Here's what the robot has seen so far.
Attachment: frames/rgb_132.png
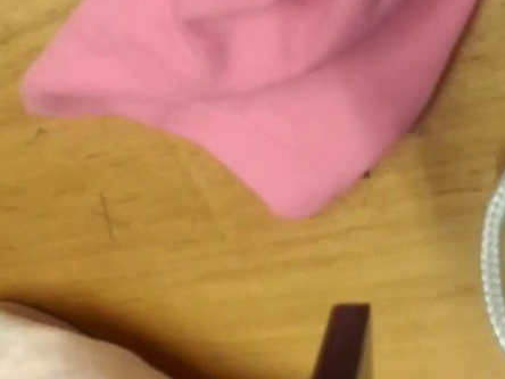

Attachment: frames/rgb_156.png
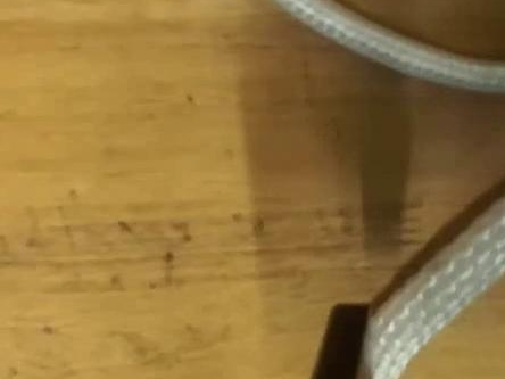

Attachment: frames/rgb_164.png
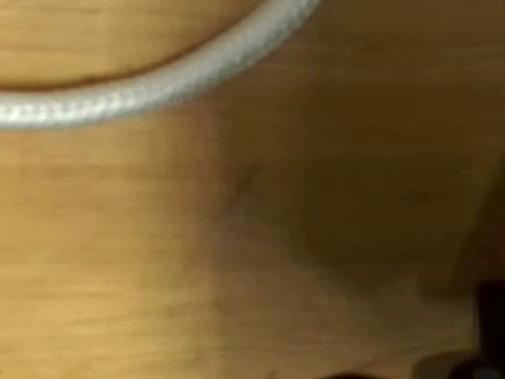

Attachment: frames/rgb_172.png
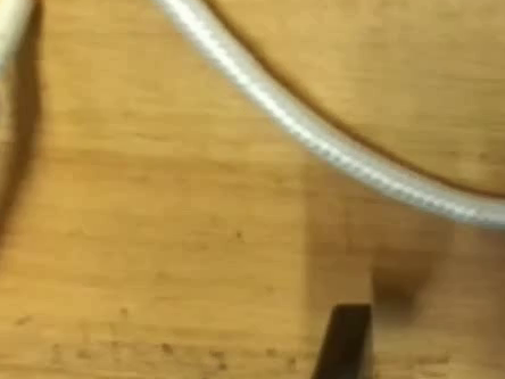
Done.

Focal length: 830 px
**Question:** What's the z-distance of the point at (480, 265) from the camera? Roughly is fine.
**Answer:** 17 cm, roughly.

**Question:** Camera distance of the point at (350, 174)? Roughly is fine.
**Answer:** About 17 cm.

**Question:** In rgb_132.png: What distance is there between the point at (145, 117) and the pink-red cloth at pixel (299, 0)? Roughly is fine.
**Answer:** Around 7 cm, point to point.

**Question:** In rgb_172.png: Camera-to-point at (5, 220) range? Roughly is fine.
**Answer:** The camera is 20 cm from the point at (5, 220).

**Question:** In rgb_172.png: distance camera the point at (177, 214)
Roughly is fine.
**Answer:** I'd estimate 19 cm.

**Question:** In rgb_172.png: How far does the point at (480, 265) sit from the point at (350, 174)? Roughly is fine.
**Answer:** Somewhere around 3 cm.

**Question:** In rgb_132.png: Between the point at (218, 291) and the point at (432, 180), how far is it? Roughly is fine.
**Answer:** Approximately 9 cm.

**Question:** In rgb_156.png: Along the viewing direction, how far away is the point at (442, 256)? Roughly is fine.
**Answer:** It's about 18 cm away.

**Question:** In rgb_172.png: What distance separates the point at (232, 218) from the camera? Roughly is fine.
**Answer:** Around 18 cm.

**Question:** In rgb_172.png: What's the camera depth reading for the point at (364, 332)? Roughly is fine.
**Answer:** Close to 14 cm.

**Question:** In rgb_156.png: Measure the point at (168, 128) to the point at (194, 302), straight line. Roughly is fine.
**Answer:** 5 cm

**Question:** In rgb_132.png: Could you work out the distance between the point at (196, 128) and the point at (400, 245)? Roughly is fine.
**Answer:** I'd say 6 cm.

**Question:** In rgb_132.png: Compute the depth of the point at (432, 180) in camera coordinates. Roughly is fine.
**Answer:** 20 cm, roughly.

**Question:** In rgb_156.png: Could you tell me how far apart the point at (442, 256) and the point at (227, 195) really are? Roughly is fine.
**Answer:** I'd say 5 cm.

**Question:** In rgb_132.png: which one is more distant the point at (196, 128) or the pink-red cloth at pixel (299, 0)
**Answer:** It's the point at (196, 128).

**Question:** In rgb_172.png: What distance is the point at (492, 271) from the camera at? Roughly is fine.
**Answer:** Around 16 cm.

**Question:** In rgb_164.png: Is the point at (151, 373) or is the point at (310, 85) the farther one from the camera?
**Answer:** The point at (151, 373), by depth.

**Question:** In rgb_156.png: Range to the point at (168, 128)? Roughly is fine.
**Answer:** Around 18 cm.

